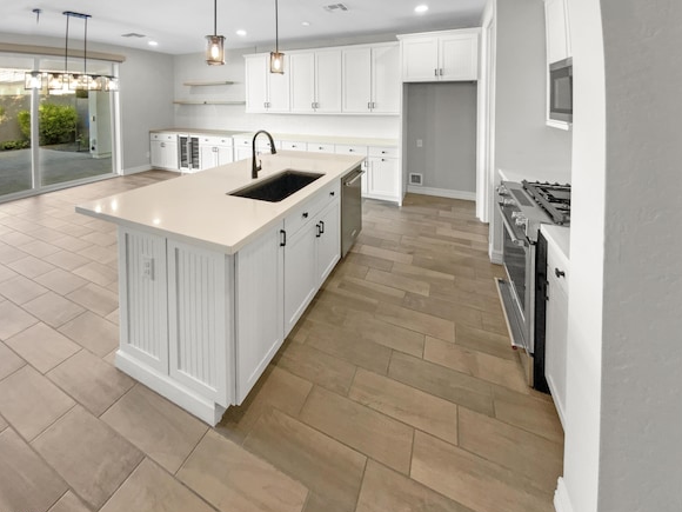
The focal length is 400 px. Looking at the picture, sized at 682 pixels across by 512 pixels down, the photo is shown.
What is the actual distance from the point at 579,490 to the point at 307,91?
644 cm

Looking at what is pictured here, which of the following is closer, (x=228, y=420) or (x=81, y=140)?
(x=228, y=420)

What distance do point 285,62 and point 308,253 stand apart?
501 cm

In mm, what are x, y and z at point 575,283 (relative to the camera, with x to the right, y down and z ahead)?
(731, 85, 1243)

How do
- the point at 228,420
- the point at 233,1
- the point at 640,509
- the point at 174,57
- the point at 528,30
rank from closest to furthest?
the point at 640,509 → the point at 228,420 → the point at 528,30 → the point at 233,1 → the point at 174,57

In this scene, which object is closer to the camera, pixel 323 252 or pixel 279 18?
pixel 323 252

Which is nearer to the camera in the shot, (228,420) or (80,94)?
(228,420)

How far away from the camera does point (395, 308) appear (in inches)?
115

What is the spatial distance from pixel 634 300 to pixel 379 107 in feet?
18.4

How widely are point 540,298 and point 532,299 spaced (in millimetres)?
47

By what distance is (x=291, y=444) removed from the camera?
169 cm

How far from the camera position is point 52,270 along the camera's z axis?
3524mm

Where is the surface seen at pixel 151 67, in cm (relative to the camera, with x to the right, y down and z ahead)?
(-383, -379, 804)

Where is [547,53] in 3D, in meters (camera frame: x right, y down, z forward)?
(1.65, -1.62, 3.23)

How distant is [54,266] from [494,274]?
13.1 ft

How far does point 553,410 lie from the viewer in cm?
190

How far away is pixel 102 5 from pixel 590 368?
5.85 m

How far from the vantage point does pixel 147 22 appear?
215 inches

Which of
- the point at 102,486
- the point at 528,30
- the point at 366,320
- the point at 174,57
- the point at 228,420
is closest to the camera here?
the point at 102,486

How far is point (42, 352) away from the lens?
7.58 feet

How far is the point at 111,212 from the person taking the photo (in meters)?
1.87

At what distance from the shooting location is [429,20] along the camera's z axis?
5.37m

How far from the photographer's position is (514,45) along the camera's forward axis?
3.46 meters
